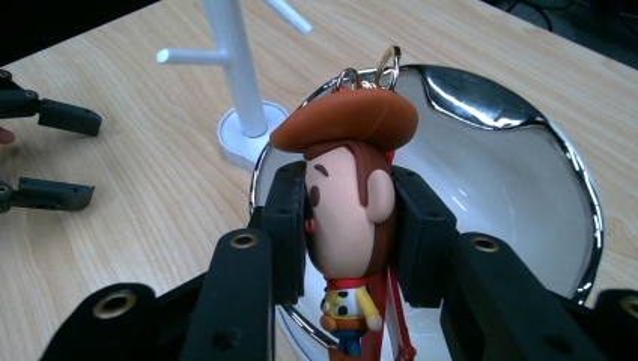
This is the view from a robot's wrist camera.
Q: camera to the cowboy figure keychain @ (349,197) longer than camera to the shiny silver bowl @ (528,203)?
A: no
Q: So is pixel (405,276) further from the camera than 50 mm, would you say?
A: yes
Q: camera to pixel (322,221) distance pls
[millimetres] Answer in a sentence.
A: Measured from the camera, pixel (322,221) is 84 mm away.
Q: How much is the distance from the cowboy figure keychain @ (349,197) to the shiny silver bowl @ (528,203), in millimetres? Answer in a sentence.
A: As the crow flies, the cowboy figure keychain @ (349,197) to the shiny silver bowl @ (528,203) is 92 mm.
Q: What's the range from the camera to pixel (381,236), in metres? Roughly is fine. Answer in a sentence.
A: In camera coordinates, pixel (381,236) has a depth of 0.08 m.
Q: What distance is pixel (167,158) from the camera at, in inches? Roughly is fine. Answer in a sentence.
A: In camera coordinates, pixel (167,158) has a depth of 10 in.
